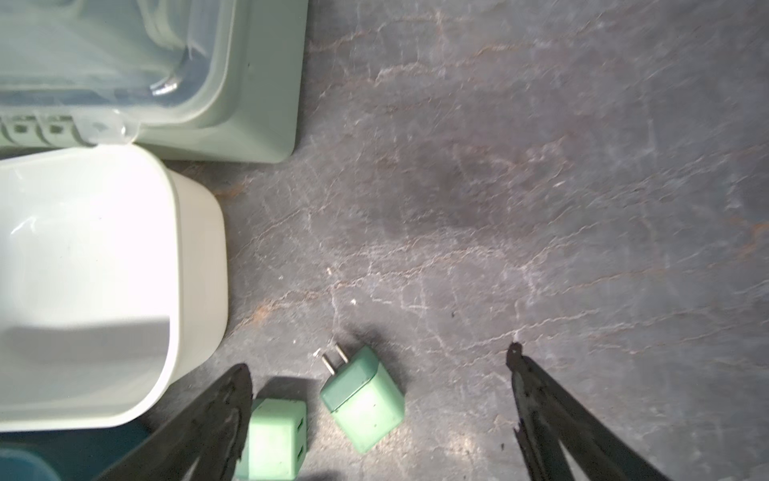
If the gripper is at the image centre, which way, left or right, must it move in the image to reach the white storage box @ (113, 257)?

left

Pushing the white storage box @ (113, 257) from its left side in the image, would it travel toward the edge or the middle of the photo?

the middle

